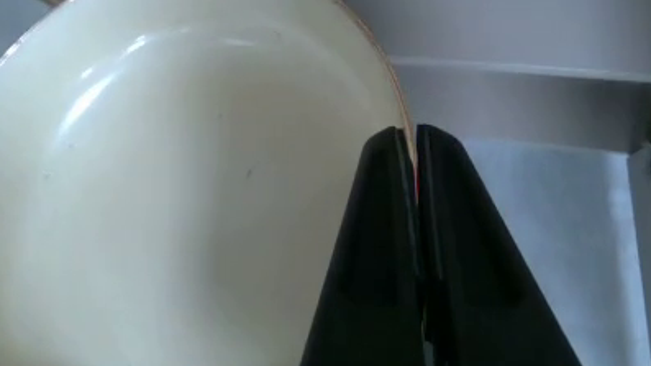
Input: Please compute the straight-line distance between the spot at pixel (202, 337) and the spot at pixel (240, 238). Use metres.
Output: 0.030 m
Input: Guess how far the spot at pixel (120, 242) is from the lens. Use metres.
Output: 0.168 m
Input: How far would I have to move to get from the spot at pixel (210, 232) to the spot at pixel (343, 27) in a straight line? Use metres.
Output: 0.073 m
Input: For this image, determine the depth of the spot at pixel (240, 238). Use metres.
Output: 0.160 m
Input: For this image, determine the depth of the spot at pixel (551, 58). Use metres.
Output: 0.415 m
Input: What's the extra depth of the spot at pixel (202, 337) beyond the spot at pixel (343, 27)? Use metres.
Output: 0.027 m
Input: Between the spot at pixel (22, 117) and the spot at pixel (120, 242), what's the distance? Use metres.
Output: 0.046 m
